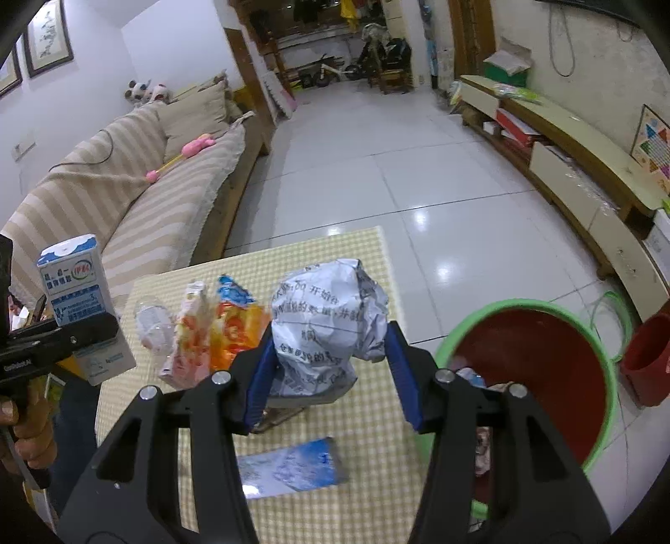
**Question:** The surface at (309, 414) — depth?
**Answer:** 238 millimeters.

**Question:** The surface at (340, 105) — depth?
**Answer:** 2408 millimeters.

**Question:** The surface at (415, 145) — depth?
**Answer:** 1459 millimeters.

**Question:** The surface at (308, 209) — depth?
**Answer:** 1230 millimeters.

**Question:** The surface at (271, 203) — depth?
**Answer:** 1336 millimeters.

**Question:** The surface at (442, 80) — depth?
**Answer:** 2109 millimeters.

